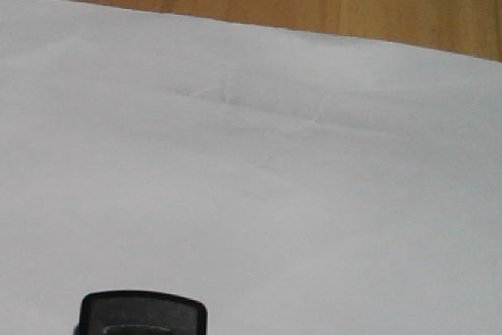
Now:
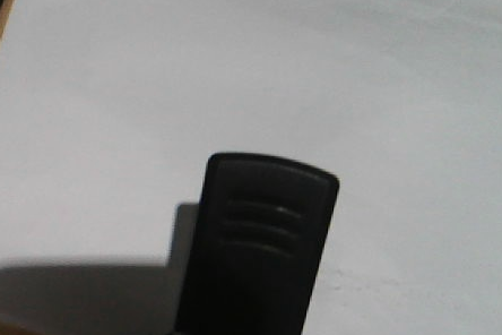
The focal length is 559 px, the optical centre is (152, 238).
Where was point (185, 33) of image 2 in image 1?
[48, 164]
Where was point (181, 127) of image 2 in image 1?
[51, 268]
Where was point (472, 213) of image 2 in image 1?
[381, 330]
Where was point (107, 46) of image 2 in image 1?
out of view
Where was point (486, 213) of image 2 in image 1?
[396, 328]
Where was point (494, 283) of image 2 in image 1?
out of view
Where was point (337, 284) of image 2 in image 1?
out of view
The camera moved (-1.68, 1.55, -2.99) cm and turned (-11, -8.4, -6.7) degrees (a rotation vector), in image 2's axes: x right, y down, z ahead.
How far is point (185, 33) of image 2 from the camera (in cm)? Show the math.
Same point in image 1: (48, 164)
Lens distortion: small
Without the rotation = (48, 164) rotated by (11, 8.4, 6.7) degrees = (144, 45)
Disparity in x = 144 - 185 = -41 px
Pixels from centre = 144 - 152 = -8 px
Depth = (focal length * move right - pixels from centre * move ahead) / disparity = (559 * (-1.68) - (-8) * (-2.99)) / (-41) = (-939.12 - 23.92) / (-41) = -963.04 / (-41) = 23.5 cm
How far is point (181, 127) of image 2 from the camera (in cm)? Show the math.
Same point in image 1: (51, 268)
Lens distortion: small
Without the rotation = (51, 268) rotated by (11, 8.4, 6.7) degrees = (137, 153)
Disparity in x = 137 - 181 = -44 px
Pixels from centre = 137 - 152 = -15 px
Depth = (focal length * move right - pixels from centre * move ahead) / disparity = (559 * (-1.68) - (-15) * (-2.99)) / (-44) = (-939.12 - 44.85) / (-44) = -983.97 / (-44) = 22.4 cm
